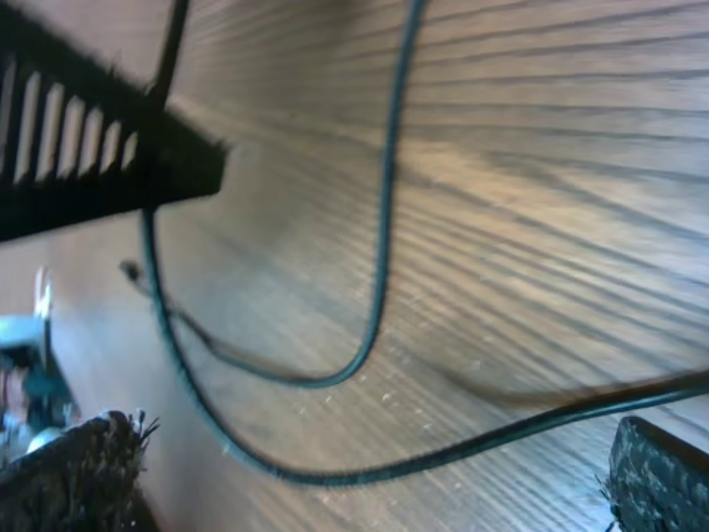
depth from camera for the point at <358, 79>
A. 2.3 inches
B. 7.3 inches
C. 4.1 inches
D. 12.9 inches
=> B
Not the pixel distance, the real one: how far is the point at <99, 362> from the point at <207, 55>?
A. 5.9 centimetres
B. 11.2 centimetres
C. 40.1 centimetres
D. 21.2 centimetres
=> C
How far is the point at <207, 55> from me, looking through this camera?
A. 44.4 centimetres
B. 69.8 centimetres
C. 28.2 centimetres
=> C
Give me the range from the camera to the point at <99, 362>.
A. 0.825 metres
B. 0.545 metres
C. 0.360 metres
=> B
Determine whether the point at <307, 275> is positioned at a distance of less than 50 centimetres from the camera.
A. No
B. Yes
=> B
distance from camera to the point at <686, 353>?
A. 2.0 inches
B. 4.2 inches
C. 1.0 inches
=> B
